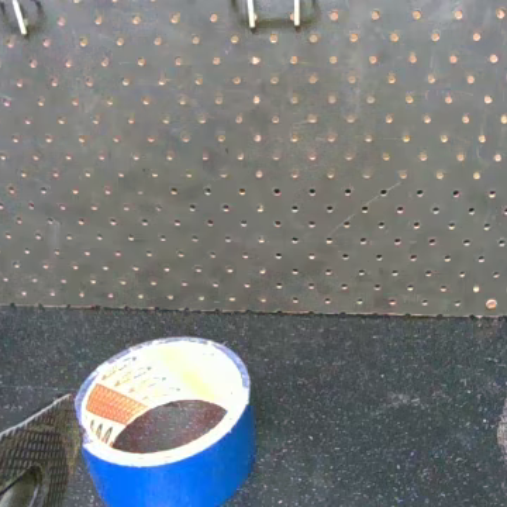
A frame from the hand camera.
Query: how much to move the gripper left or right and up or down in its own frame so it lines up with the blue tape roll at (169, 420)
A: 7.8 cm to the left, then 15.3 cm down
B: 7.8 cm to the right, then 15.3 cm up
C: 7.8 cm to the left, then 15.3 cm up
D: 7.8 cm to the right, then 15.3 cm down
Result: A
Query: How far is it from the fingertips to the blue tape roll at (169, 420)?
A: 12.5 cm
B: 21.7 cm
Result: B
